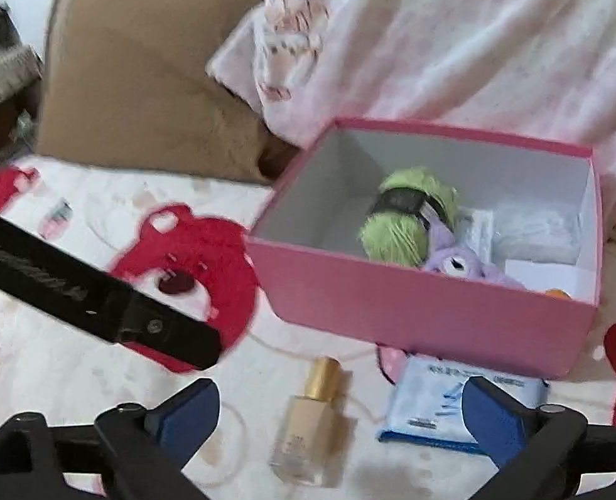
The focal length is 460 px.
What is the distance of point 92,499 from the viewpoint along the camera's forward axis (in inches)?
2.27

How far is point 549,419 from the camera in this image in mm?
85

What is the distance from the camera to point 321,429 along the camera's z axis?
1.120 ft

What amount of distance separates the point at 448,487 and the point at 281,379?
0.175 m

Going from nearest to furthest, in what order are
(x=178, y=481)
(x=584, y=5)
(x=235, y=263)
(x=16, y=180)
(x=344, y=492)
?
1. (x=178, y=481)
2. (x=344, y=492)
3. (x=584, y=5)
4. (x=235, y=263)
5. (x=16, y=180)

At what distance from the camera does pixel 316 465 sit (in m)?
0.328

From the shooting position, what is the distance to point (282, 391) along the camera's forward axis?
1.306 feet

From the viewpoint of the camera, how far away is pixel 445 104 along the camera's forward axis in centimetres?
48.5

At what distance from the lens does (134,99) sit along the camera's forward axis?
686 millimetres

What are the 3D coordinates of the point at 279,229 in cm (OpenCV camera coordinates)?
(-2.7, -1.9, 43.7)

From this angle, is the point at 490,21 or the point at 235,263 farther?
the point at 235,263

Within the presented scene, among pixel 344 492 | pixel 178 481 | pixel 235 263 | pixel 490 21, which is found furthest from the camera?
pixel 235 263

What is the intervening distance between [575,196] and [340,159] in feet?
0.876

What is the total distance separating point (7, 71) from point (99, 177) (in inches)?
37.86

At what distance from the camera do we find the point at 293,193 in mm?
452

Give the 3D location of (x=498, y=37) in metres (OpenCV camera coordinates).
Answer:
(0.192, -0.223, 0.420)

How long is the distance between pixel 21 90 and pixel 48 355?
129.1 centimetres

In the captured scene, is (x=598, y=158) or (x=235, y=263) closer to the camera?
(x=598, y=158)

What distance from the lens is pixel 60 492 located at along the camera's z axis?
5.8 centimetres

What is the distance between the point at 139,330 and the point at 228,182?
500 millimetres

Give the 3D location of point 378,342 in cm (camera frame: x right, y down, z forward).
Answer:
(6.3, 8.3, 41.1)

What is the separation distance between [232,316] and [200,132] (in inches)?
11.42

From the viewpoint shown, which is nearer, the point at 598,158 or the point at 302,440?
the point at 302,440
